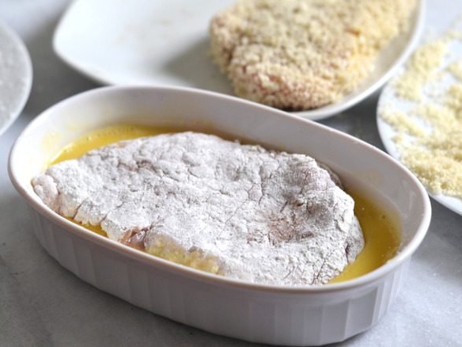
Depth-wise, which is further back, pixel [437, 116] or pixel [335, 237]?
pixel [437, 116]
Depth of the floured pork cutlet seen at [213, 205] from the viewer? Measure in cm.
38.2 centimeters
In this picture, how far from the camera is pixel [85, 211]? Measure in cm.
38.2 centimeters
What's the length of the vector from the floured pork cutlet seen at [213, 205] to pixel [85, 211]? Measure in cm.
5.4 centimeters
